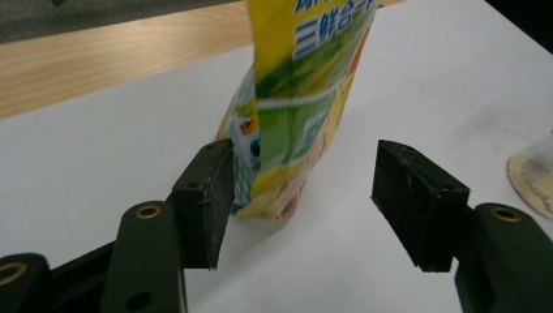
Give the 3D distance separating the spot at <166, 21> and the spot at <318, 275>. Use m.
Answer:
Around 0.286 meters, point to point.
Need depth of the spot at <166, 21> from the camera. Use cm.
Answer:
Maybe 29.6 centimeters.
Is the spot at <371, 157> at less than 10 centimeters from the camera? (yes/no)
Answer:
No.
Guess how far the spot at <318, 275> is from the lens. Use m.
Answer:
Close to 0.192 meters.
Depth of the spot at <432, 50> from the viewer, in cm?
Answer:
Depth: 37.9 centimeters.
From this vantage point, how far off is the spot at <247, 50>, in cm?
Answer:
28.6 centimeters.
